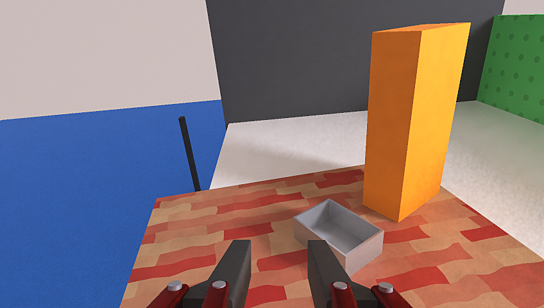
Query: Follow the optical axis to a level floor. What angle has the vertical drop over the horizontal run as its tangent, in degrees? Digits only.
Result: 25
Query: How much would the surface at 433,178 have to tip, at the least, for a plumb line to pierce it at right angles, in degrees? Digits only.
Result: 90
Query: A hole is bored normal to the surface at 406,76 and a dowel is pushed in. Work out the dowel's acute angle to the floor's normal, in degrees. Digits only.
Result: 90
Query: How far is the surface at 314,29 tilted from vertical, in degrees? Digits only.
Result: 0
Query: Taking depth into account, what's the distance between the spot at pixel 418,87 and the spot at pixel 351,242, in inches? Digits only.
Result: 8.3
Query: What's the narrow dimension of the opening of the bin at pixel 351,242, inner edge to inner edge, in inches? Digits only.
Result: 2.5
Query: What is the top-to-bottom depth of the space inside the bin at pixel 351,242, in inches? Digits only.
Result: 1.3
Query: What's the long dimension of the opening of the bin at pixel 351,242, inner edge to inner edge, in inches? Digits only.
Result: 3.4
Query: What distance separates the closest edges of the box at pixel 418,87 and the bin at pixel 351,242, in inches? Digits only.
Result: 2.5
